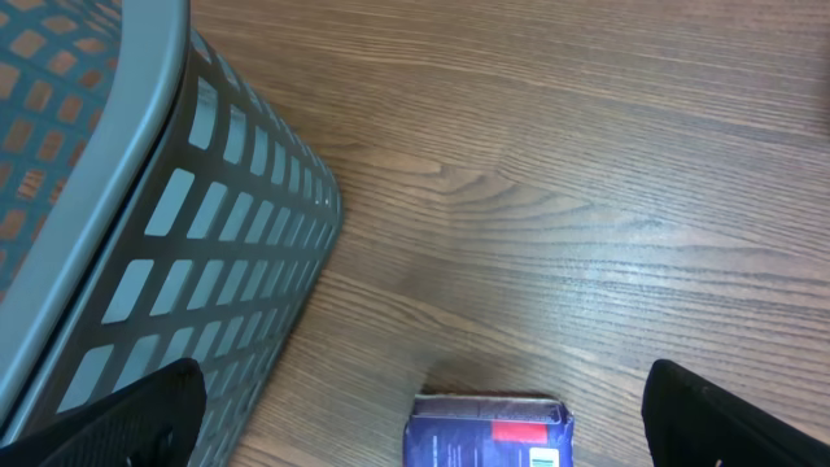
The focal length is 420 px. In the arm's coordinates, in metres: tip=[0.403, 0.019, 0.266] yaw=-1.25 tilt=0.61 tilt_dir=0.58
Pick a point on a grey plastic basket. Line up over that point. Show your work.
Grey plastic basket: at (162, 263)
Where the gripper would land: (471, 314)
Gap right in the image: about -0.112 m
Gap up in the image: about 0.030 m
Image right, in the arm's axes = (cos(yaw), sin(yaw)) = (cos(-1.25), sin(-1.25)) = (0.315, -0.949)
Image up, in the arm's axes = (-sin(yaw), cos(yaw)) = (0.949, 0.315)
Move = gap right * image right + gap up * image up = -0.112 * (0.315, -0.949) + 0.030 * (0.949, 0.315) = (-0.007, 0.116) m
New position = tip + move = (0.403, 0.019) + (-0.007, 0.116) = (0.396, 0.135) m
Length of the move = sqrt((-0.007)^2 + 0.116^2) = 0.116 m
Lined up before the move (within 0.02 m)? 0.116 >= 0.02, so no
